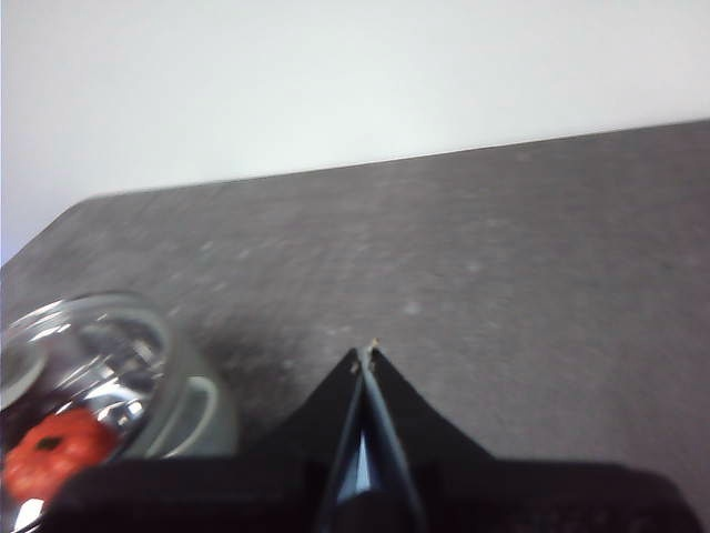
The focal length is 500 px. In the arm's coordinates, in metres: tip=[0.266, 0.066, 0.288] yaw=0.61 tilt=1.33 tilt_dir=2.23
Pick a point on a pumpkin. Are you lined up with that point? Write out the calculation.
Pumpkin: at (50, 448)
Going straight down, the gripper lands: below the picture
Error right in the picture ≈ -0.275 m
Error up in the picture ≈ 0.131 m
Picture right, in the arm's axes = (cos(yaw), sin(yaw)) = (cos(0.61), sin(0.61)) = (0.820, 0.573)
Picture up, in the arm's axes = (-sin(yaw), cos(yaw)) = (-0.573, 0.820)
Move = error right × picture right + error up × picture up = -0.275 × (0.820, 0.573) + 0.131 × (-0.573, 0.820) = (-0.301, -0.050) m
New position = tip + move = (0.266, 0.066) + (-0.301, -0.050) = (-0.035, 0.016) m
Distance to move = √((-0.301)² + (-0.050)²) = 0.305 m
Lined up (within 0.02 m)? 0.305 ≥ 0.02, so no
